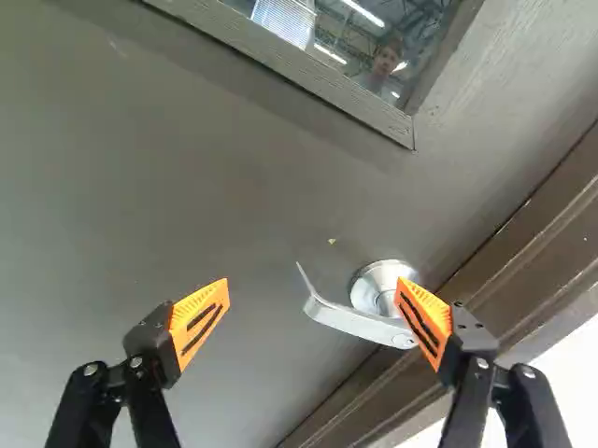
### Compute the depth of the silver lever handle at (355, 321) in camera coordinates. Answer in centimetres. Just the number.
19.6

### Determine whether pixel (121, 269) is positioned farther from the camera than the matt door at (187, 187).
Yes.

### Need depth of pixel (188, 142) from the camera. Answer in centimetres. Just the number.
18.6

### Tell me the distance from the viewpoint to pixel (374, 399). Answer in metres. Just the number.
0.308

